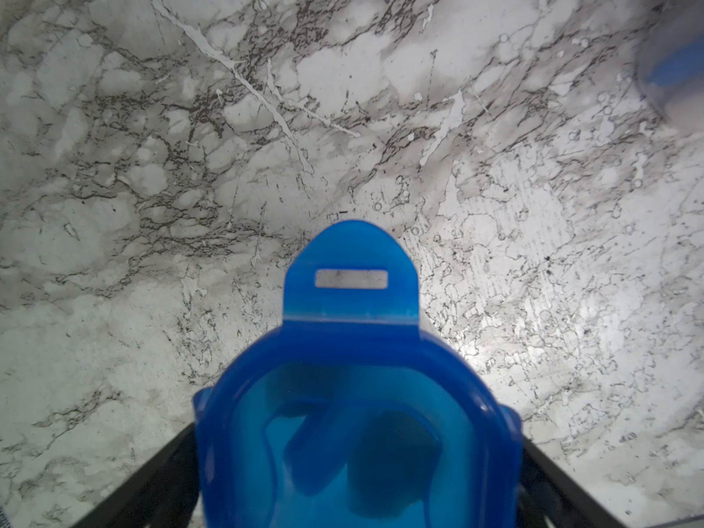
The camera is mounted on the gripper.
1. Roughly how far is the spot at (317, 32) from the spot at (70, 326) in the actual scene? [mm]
I'd say 282 mm.
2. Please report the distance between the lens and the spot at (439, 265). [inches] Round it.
The camera is 8 in from the spot at (439, 265).
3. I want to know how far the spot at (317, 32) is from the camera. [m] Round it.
The camera is 0.19 m from the spot at (317, 32).
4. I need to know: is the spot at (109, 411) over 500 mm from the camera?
no
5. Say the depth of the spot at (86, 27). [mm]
About 198 mm.
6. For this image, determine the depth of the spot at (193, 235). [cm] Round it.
That's 21 cm.
